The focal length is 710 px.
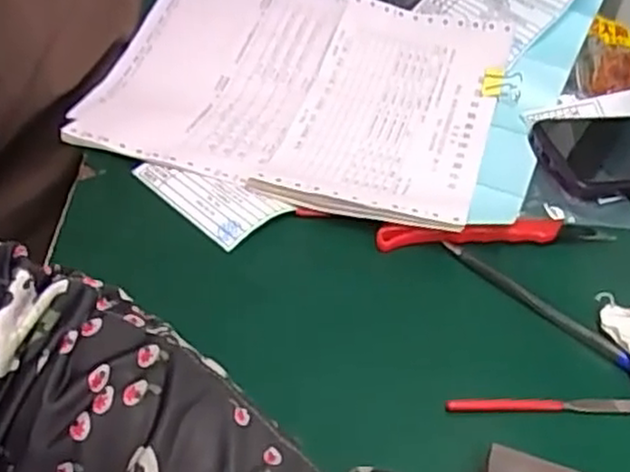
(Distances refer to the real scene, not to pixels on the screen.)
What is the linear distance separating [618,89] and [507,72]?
0.112m

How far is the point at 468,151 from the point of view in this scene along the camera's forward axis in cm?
53.2

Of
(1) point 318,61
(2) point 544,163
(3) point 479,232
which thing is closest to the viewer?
(3) point 479,232

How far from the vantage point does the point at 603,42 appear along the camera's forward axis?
0.634 m

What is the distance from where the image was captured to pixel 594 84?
611 mm

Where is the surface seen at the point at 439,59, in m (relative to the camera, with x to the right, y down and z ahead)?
(0.105, -0.150, 0.594)

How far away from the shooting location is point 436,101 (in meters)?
0.571

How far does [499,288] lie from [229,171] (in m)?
0.193

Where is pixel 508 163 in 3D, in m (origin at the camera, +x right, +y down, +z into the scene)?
(0.144, -0.054, 0.529)

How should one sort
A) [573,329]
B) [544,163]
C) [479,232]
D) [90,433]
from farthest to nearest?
[544,163]
[479,232]
[573,329]
[90,433]

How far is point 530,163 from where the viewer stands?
537 millimetres

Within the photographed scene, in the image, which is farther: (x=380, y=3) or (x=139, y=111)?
(x=380, y=3)

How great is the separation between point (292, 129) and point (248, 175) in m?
0.071

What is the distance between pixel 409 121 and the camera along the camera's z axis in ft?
1.811

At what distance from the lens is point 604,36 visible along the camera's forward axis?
2.102ft

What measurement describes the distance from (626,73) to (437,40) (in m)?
0.171

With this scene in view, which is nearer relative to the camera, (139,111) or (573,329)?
(573,329)

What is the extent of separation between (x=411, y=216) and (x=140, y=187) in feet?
0.596

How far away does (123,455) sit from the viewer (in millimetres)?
232

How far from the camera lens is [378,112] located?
0.555 meters

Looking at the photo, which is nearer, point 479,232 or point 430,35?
point 479,232

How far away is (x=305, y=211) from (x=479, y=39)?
249 mm

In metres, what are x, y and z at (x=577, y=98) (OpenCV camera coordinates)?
(0.221, -0.116, 0.593)
